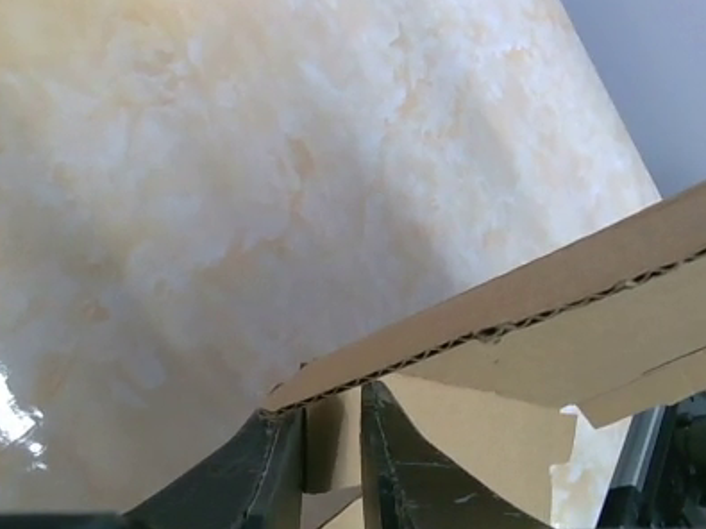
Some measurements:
- Which lies at a shorter distance from the camera: the surface at <381, 220> or the surface at <697, 331>?
[a] the surface at <697, 331>
[b] the surface at <381, 220>
- a
- Which is the closer of the two, the surface at <11, 208> or the surface at <365, 95>?
[a] the surface at <11, 208>
[b] the surface at <365, 95>
- a
- When you look at this picture and think about how far things are from the camera, which would you say is nearer, the surface at <467, 106> or the surface at <579, 34>?
[a] the surface at <467, 106>
[b] the surface at <579, 34>
- a
- 2 inches — is the surface at <408, 467> closer than that to the camera?
[a] Yes
[b] No
- b
